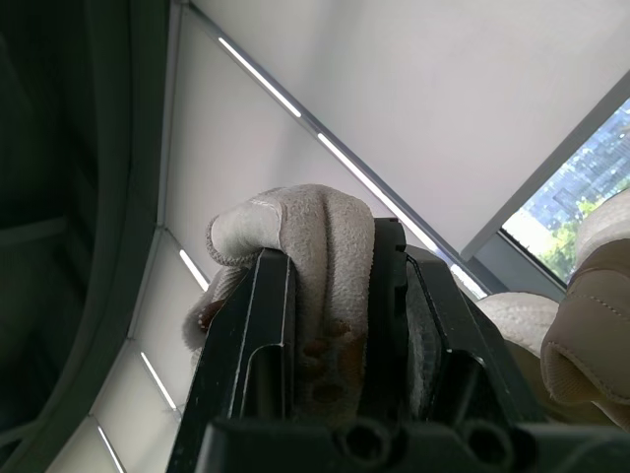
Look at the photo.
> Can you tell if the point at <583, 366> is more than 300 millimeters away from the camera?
no
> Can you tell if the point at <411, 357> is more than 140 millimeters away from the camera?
no
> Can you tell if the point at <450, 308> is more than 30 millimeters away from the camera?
yes
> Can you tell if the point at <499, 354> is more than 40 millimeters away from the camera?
yes
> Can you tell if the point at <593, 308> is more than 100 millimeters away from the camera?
yes
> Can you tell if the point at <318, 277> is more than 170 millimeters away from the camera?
no
